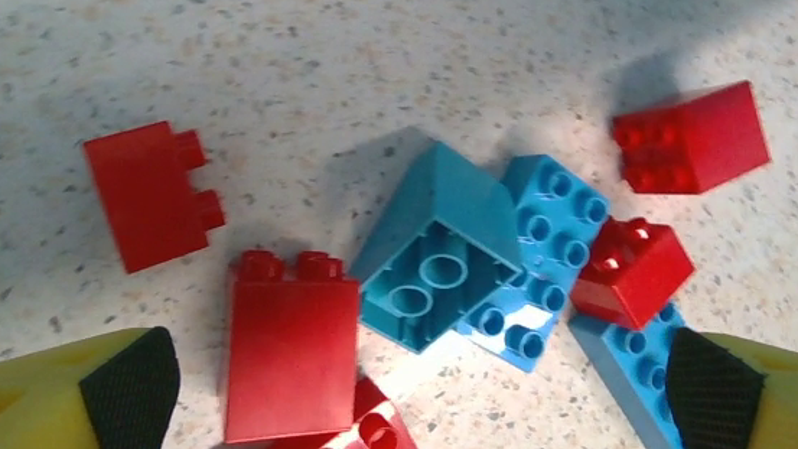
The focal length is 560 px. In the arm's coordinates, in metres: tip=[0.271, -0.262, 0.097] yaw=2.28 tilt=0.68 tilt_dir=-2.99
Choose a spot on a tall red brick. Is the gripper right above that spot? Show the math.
Tall red brick: at (292, 345)
Where the gripper would land: (338, 306)
Gap right in the picture ≈ -0.011 m
Gap up in the picture ≈ -0.009 m
Picture right, in the arm's axes = (cos(yaw), sin(yaw)) = (cos(2.28), sin(2.28)) = (-0.651, 0.759)
Picture up, in the arm's axes = (-sin(yaw), cos(yaw)) = (-0.759, -0.651)
Move = gap right * picture right + gap up * picture up = -0.011 * (-0.651, 0.759) + (-0.009) * (-0.759, -0.651) = (0.014, -0.002) m
New position = tip + move = (0.271, -0.262) + (0.014, -0.002) = (0.285, -0.264) m
Distance to move = sqrt(0.014^2 + (-0.002)^2) = 0.014 m
Lined up (within 0.02 m)? 0.014 < 0.02, so yes
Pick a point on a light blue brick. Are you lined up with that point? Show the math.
Light blue brick: at (437, 249)
Where the gripper would land: (338, 306)
Gap right in the picture ≈ 0.029 m
Gap up in the picture ≈ 0.014 m
Picture right, in the arm's axes = (cos(yaw), sin(yaw)) = (cos(2.28), sin(2.28)) = (-0.651, 0.759)
Picture up, in the arm's axes = (-sin(yaw), cos(yaw)) = (-0.759, -0.651)
Move = gap right * picture right + gap up * picture up = 0.029 * (-0.651, 0.759) + 0.014 * (-0.759, -0.651) = (-0.030, 0.013) m
New position = tip + move = (0.271, -0.262) + (-0.030, 0.013) = (0.241, -0.249) m
Distance to move = sqrt((-0.030)^2 + 0.013^2) = 0.033 m
Lined up (within 0.02 m)? 0.033 >= 0.02, so no
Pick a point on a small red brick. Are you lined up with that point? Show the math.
Small red brick: at (634, 270)
Where the gripper would land: (338, 306)
Gap right in the picture ≈ 0.097 m
Gap up in the picture ≈ 0.005 m
Picture right, in the arm's axes = (cos(yaw), sin(yaw)) = (cos(2.28), sin(2.28)) = (-0.651, 0.759)
Picture up, in the arm's axes = (-sin(yaw), cos(yaw)) = (-0.759, -0.651)
Move = gap right * picture right + gap up * picture up = 0.097 * (-0.651, 0.759) + 0.005 * (-0.759, -0.651) = (-0.067, 0.070) m
New position = tip + move = (0.271, -0.262) + (-0.067, 0.070) = (0.204, -0.192) m
Distance to move = sqrt((-0.067)^2 + 0.070^2) = 0.097 m
Lined up (within 0.02 m)? 0.097 >= 0.02, so no
